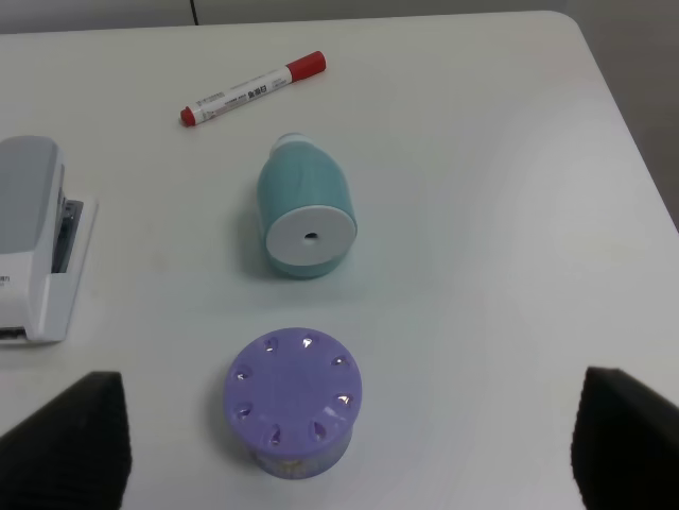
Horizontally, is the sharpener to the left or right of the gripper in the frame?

left

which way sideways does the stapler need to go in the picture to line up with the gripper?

right

